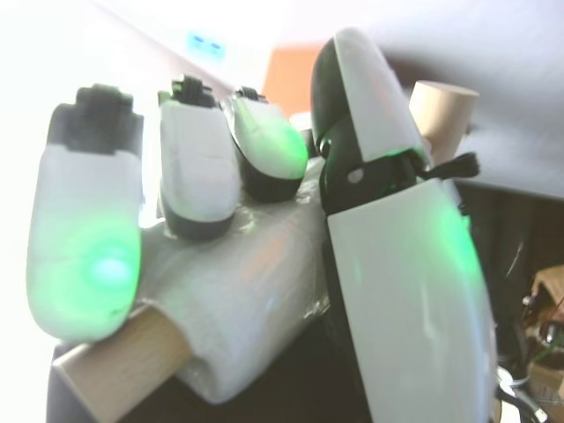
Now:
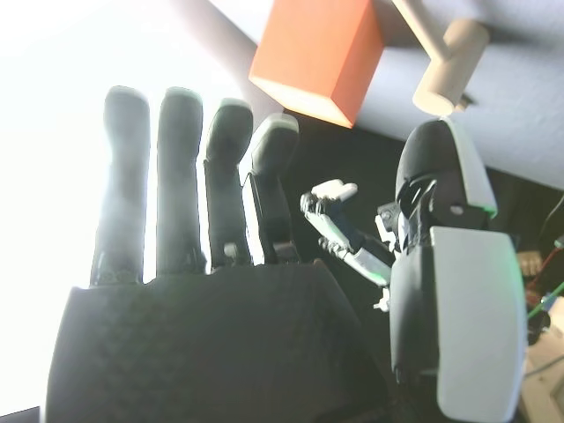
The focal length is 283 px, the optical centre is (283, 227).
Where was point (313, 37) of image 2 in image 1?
[308, 83]
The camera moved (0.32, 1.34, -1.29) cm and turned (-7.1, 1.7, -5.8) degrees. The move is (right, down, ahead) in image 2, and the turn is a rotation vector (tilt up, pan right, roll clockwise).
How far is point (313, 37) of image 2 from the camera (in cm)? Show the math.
Match in image 1: (308, 83)
Lens distortion: small
Corrected for the turn = (308, 83) rotated by (7.1, -1.7, 5.8) degrees = (318, 39)
Disparity in x = 318 - 313 = 5 px, too small to triangulate
Estimated depth ~ 26.3 cm
